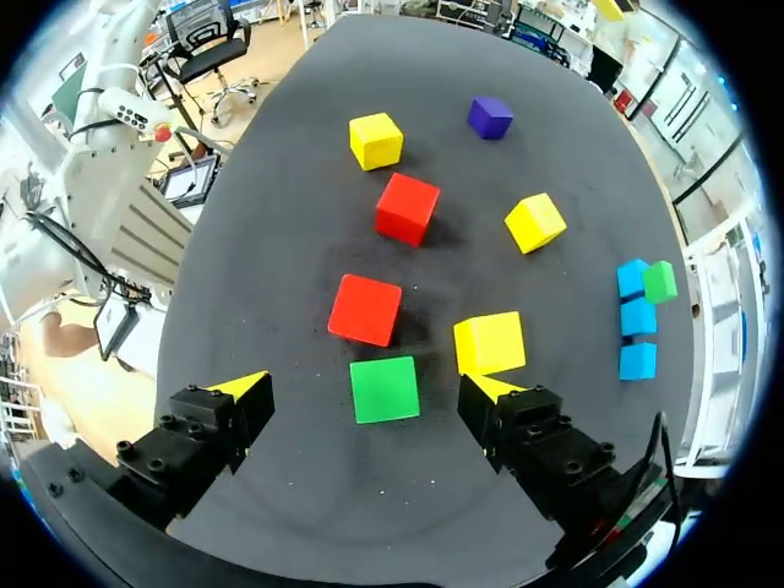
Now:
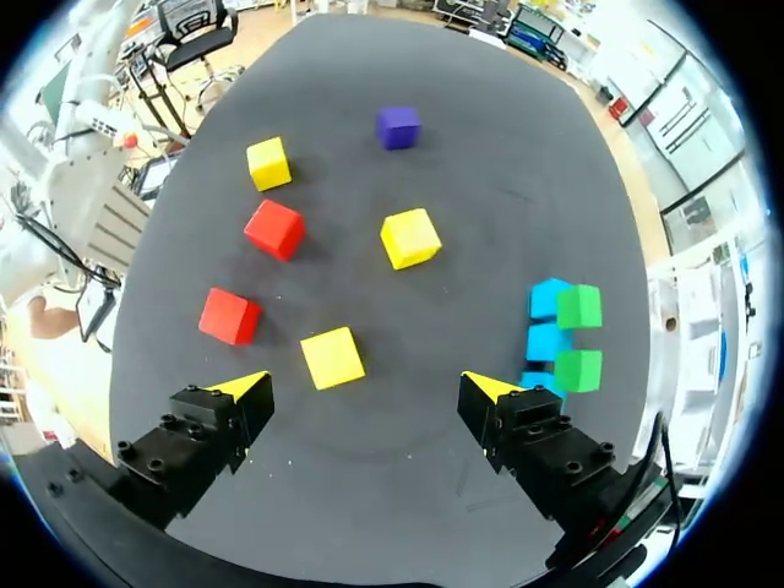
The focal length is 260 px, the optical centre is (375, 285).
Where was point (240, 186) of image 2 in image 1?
[335, 165]
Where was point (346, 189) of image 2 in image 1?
[458, 173]
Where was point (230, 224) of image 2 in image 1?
[333, 205]
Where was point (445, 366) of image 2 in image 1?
[572, 346]
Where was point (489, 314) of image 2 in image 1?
[595, 294]
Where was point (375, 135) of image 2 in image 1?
[467, 124]
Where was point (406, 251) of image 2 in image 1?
[547, 231]
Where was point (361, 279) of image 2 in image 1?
[496, 264]
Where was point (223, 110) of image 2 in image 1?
[286, 94]
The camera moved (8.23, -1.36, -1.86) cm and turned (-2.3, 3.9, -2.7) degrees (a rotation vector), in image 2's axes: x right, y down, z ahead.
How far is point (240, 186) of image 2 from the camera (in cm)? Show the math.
In image 1: (335, 165)
Lens distortion: too large to triangulate
Depth ≈ 19.8 cm
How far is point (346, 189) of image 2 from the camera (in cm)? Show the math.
In image 1: (458, 173)
Lens distortion: too large to triangulate
Depth ≈ 20.5 cm
